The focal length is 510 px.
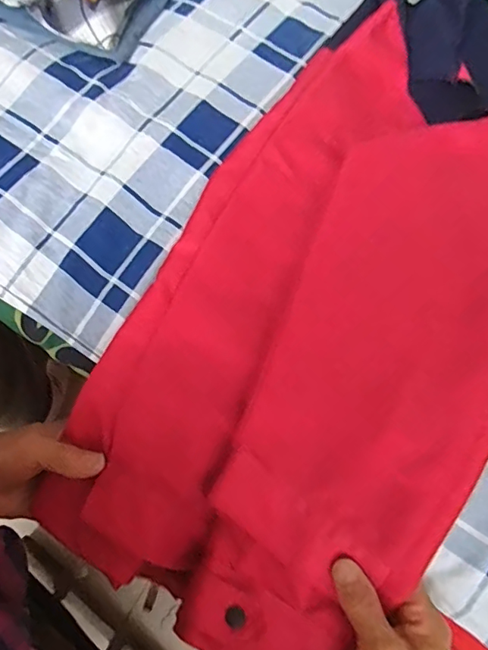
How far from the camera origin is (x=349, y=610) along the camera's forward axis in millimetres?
356

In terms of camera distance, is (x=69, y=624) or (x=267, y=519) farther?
(x=69, y=624)

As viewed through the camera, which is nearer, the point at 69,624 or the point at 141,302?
the point at 141,302

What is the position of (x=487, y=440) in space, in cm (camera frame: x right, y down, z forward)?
(17.5, 8.7, 41.2)

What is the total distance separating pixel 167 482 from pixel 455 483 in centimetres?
20.8

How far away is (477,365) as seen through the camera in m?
0.417

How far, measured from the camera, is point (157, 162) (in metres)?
0.467

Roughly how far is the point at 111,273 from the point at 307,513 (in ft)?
0.802

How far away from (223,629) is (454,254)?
1.081ft

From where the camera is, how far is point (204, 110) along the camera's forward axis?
1.647 ft

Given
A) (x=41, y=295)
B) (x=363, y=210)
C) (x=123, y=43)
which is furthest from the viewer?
(x=123, y=43)

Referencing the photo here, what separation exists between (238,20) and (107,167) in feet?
0.763

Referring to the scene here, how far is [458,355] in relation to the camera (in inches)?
16.32

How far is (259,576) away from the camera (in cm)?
36.3

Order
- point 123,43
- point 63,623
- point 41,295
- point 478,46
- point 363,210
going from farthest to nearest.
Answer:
point 63,623 → point 478,46 → point 123,43 → point 363,210 → point 41,295

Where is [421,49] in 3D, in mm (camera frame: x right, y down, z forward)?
(179, -290, 582)

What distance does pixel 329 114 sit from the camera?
488 millimetres

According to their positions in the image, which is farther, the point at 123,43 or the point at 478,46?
the point at 478,46

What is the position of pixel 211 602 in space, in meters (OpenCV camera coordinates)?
(-0.025, 0.189, 0.344)

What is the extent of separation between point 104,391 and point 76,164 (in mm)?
216

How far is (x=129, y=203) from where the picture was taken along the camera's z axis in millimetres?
449

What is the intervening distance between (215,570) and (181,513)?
45mm

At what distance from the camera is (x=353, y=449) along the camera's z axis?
0.388m
